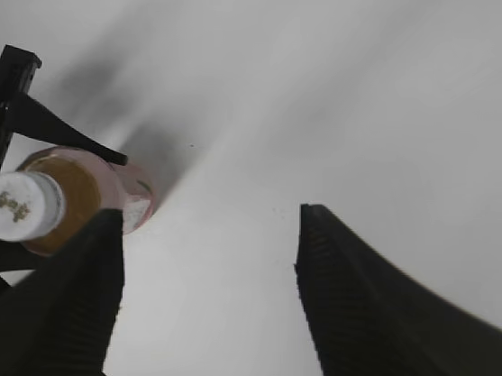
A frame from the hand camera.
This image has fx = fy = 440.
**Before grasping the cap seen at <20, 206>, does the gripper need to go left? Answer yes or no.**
yes

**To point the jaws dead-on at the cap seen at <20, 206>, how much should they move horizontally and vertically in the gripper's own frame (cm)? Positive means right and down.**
[-7.7, 2.4]

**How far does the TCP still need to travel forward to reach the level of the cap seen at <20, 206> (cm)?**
5.9

